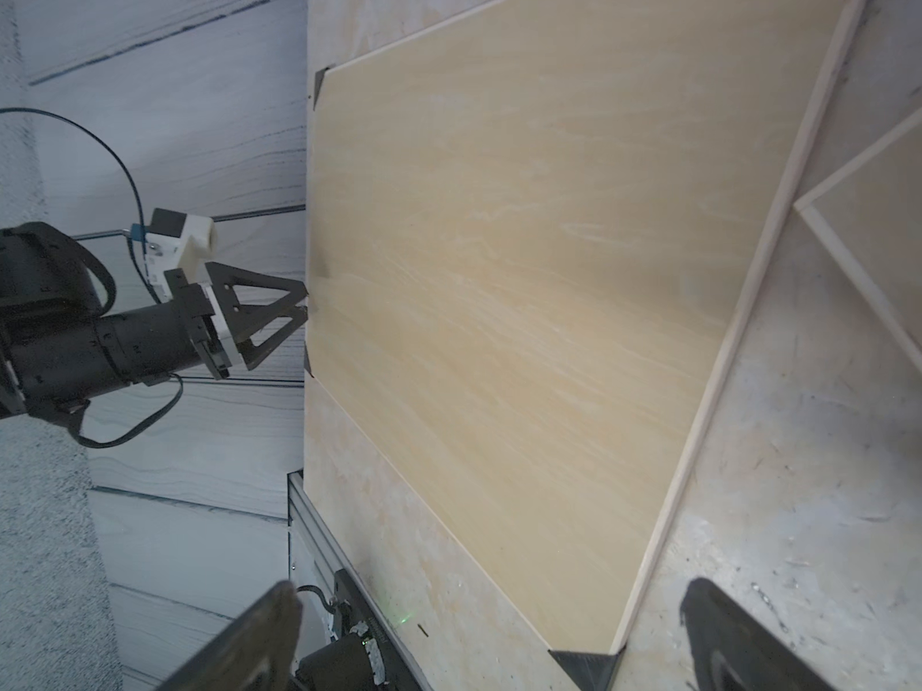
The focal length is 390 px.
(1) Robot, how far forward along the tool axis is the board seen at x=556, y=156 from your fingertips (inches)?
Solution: 6.2in
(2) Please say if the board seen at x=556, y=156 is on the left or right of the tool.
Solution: right
